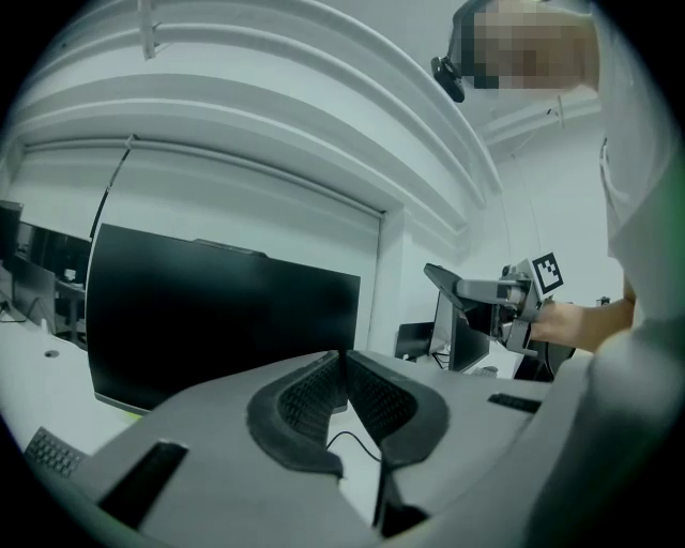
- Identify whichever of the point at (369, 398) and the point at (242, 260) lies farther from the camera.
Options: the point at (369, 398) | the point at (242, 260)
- the point at (242, 260)
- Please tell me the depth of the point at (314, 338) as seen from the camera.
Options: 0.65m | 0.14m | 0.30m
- 0.30m
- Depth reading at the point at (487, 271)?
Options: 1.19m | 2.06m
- 1.19m
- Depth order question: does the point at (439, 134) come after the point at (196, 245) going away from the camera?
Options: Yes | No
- Yes
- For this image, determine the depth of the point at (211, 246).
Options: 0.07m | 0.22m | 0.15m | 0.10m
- 0.22m
